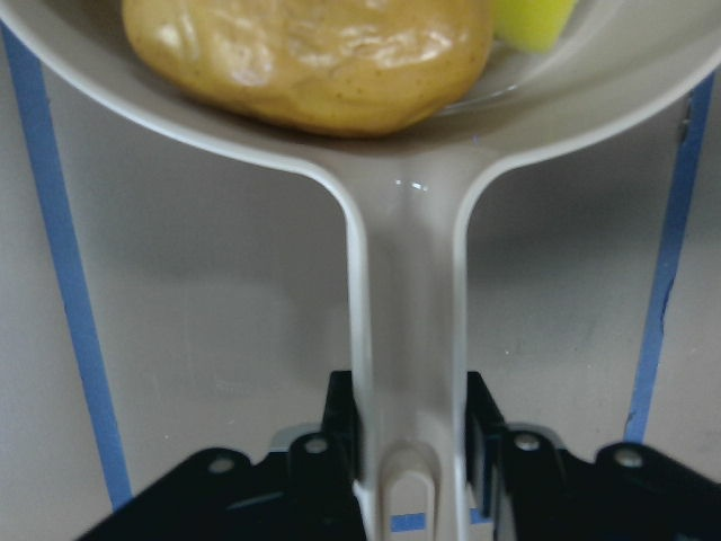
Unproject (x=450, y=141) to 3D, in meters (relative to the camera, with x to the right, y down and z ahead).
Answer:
(0.023, -0.037, 0.154)

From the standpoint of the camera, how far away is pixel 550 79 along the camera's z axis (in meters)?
0.178

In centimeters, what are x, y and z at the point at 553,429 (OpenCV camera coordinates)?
(8.5, 7.5, 24.4)

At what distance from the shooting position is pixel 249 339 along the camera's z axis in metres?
0.214

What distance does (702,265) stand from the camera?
223mm

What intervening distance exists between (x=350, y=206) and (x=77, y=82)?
0.073 metres

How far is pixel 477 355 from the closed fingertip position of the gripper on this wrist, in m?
0.076

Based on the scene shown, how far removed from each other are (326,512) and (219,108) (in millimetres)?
113

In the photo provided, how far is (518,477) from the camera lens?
9.7 cm

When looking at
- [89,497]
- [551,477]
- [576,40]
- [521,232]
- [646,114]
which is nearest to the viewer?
[551,477]

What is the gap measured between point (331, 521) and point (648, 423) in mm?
221

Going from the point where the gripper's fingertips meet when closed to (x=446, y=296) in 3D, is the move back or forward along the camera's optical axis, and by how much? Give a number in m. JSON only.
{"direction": "back", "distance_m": 0.020}

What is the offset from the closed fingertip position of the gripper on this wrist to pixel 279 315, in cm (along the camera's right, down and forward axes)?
(-4.7, -2.0, 5.2)

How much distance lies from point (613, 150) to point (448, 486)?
0.141 m

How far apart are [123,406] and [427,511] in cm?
13.8

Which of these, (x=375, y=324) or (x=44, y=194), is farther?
(x=44, y=194)

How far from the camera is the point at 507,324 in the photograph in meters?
0.223

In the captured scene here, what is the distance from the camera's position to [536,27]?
17.0cm

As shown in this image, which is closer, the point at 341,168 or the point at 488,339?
the point at 341,168

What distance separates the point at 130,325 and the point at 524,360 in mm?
164

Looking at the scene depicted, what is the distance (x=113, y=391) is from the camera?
21.6 centimetres

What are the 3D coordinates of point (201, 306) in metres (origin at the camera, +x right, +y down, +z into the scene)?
(-0.066, 0.014, 0.207)

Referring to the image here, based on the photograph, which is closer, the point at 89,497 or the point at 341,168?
the point at 341,168

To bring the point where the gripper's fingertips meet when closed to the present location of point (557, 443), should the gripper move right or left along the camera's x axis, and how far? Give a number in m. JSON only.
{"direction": "right", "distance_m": 0.028}

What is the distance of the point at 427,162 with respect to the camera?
142 mm

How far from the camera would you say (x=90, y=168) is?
0.610ft

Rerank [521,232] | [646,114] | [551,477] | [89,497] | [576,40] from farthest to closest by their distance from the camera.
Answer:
[89,497]
[521,232]
[576,40]
[646,114]
[551,477]
